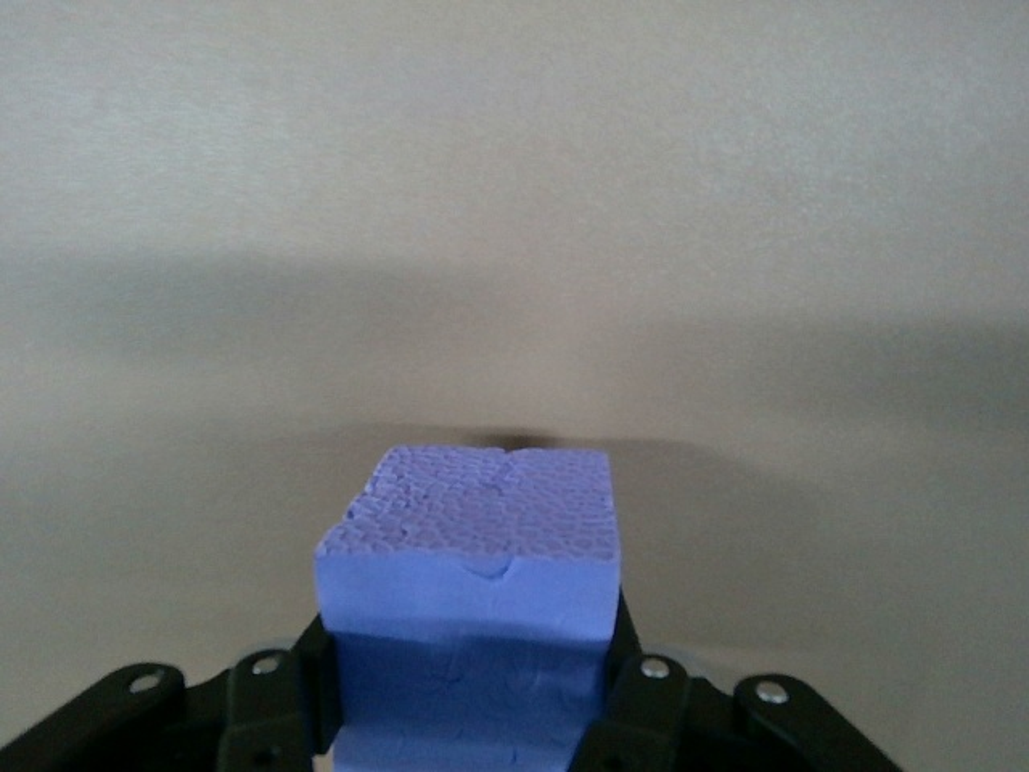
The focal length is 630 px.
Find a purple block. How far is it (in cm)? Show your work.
Location: (467, 574)
Edge pixels: (320, 608), (616, 608)
Size in the image = 616 − 320 = 296 px
True size ≈ 5.8 cm
Depth = focal length × true size ÷ size in the image = 630 × 5.8 ÷ 296 = 12.3 cm
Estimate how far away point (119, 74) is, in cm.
18.5
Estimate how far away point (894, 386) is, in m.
0.194
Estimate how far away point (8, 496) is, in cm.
22.2
